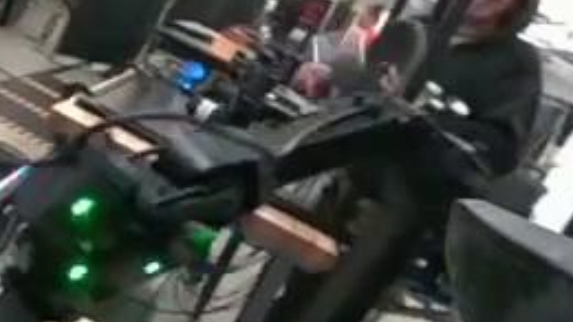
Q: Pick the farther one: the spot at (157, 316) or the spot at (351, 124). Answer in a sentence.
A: That would be the spot at (157, 316).
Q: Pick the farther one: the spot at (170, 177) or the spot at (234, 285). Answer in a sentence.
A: That would be the spot at (234, 285).
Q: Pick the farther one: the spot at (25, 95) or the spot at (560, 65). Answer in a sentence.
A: That would be the spot at (560, 65).
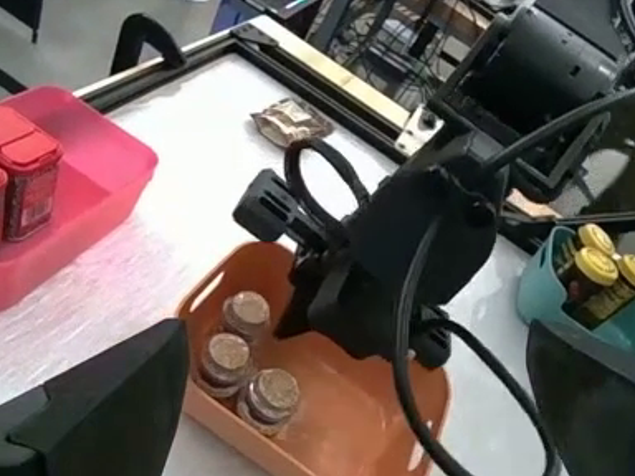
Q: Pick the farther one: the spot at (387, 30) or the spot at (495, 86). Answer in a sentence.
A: That would be the spot at (387, 30).
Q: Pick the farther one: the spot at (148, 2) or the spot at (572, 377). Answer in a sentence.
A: That would be the spot at (148, 2).
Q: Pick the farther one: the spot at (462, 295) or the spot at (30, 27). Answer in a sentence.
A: That would be the spot at (30, 27).
